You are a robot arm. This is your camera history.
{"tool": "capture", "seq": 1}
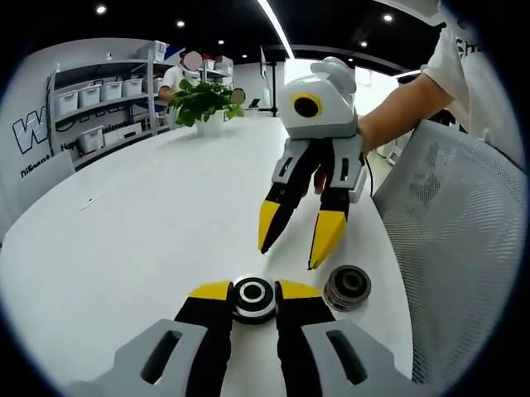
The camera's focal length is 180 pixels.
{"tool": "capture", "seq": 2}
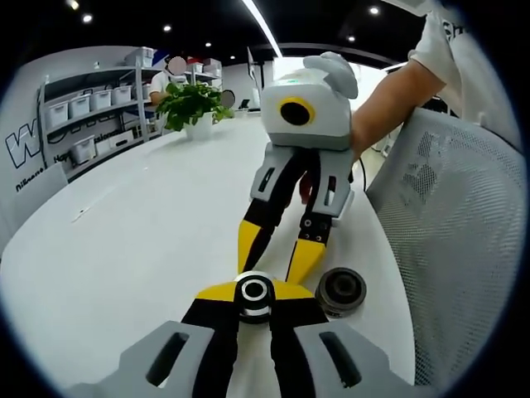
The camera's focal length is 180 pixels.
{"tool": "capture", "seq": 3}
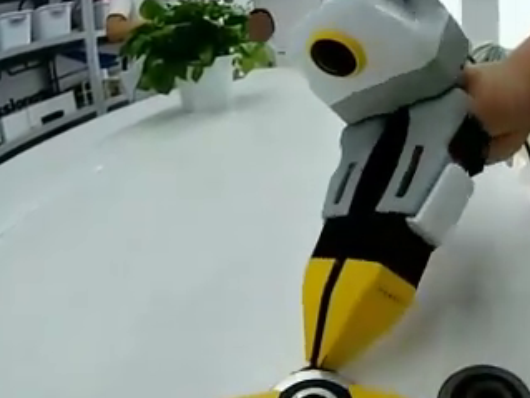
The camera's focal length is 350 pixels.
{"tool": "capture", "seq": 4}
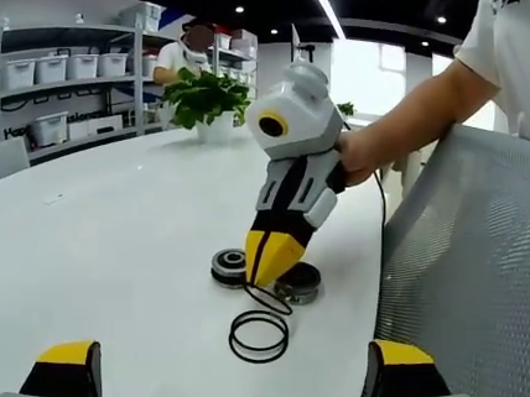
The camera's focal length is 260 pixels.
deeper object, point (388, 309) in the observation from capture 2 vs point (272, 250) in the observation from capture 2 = Point (272, 250) in the observation from capture 2
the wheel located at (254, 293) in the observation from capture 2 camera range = 12 cm
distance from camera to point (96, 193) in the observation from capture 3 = 43 cm
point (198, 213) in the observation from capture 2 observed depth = 24 cm
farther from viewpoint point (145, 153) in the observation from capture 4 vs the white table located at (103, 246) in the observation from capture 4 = Point (145, 153) in the observation from capture 4
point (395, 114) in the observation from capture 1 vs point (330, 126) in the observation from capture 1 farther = Point (395, 114) in the observation from capture 1
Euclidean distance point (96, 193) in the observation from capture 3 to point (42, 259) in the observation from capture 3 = 15 cm
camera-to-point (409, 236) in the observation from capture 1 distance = 19 cm
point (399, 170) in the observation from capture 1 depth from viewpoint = 25 cm
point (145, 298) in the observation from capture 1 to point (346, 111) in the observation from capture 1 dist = 26 cm
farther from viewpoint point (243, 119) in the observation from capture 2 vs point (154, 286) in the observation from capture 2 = Point (243, 119) in the observation from capture 2
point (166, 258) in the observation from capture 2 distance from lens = 17 cm
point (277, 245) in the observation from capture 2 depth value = 19 cm
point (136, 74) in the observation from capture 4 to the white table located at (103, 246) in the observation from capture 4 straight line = 245 cm
